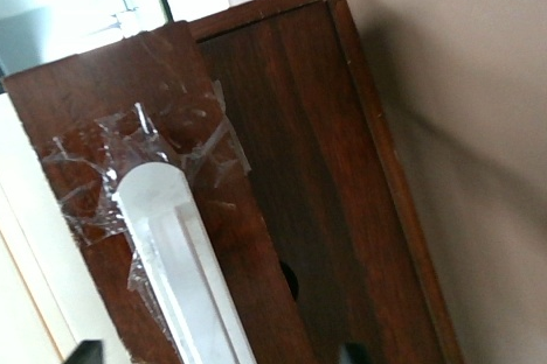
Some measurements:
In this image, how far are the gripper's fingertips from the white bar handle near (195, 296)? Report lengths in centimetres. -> 1.9 centimetres
